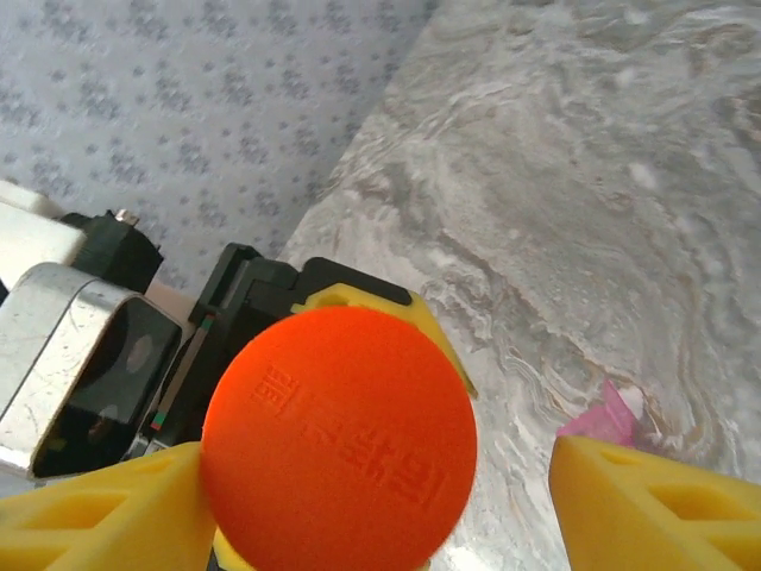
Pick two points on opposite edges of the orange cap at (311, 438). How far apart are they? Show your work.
True size ~ 4.9 cm
Endpoints: (202, 438), (476, 438)
Size in the image = 476 - 202 = 274 px
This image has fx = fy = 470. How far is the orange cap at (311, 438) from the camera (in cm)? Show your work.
Distance from the camera = focal length * true size / size in the image = 470 * 4.9 / 274 = 8.4 cm
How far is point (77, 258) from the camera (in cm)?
11.0
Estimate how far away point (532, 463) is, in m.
0.341
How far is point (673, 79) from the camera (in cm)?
38.4
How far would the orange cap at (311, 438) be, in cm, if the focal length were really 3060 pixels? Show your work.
Distance from the camera = focal length * true size / size in the image = 3060 * 4.9 / 274 = 54.7 cm
